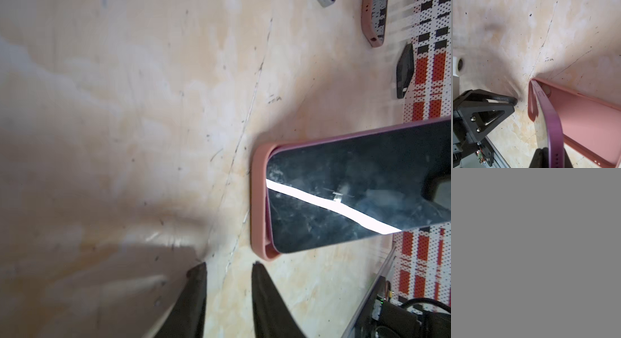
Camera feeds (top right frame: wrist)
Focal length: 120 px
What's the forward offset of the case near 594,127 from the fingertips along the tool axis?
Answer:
4.5 cm
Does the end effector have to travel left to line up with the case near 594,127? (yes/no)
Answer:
No
